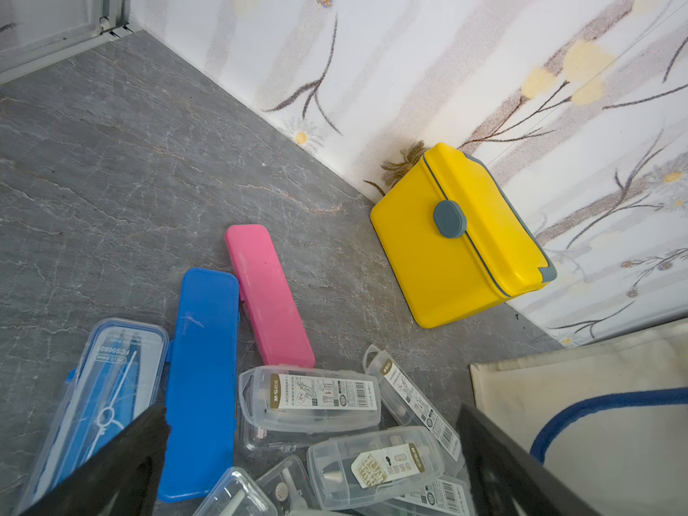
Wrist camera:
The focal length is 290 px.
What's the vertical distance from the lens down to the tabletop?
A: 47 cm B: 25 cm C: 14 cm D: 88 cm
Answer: B: 25 cm
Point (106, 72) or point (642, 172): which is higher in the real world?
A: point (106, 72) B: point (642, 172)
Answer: B: point (642, 172)
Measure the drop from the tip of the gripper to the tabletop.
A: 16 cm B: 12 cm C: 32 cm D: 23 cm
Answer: A: 16 cm
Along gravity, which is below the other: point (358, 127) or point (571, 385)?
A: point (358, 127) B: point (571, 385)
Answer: A: point (358, 127)
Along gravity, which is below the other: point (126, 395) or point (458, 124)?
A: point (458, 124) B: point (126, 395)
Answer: B: point (126, 395)
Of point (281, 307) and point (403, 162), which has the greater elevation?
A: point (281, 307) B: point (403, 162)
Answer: B: point (403, 162)
